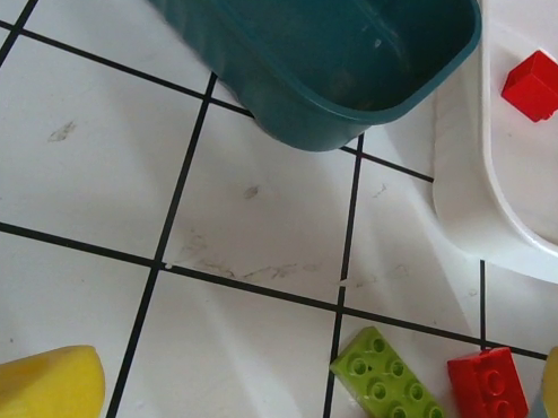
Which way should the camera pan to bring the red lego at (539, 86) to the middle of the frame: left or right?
Right
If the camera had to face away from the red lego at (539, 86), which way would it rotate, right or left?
Left
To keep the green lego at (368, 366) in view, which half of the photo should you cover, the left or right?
Left
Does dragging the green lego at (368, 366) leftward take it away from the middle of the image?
No
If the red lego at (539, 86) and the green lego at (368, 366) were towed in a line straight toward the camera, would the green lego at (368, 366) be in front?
Yes
